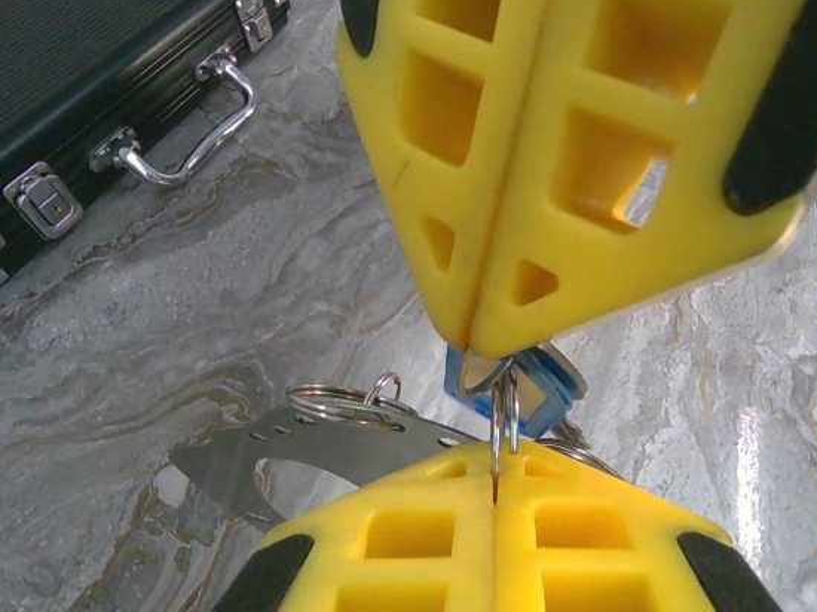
Query: In the end effector frame, what up/down move lines me up with the black case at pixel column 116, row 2?
(1) up 0.059 metres
(2) down 0.059 metres
Result: 1
Query: How far in the gripper's pointing direction does the metal handle lie beyond the fingertips?
(1) 0.263 metres
(2) 0.393 metres
(3) 0.176 metres
Result: 1
Query: How far forward must the end effector still travel before its fingertips draw even with the black case?
(1) 1.208 metres
(2) 0.338 metres
(3) 0.179 metres
(4) 0.639 metres
Result: 2
Query: How far to the left or right of where the gripper is pointing is the metal handle?
(1) left 0.218 metres
(2) right 0.218 metres
Result: 1
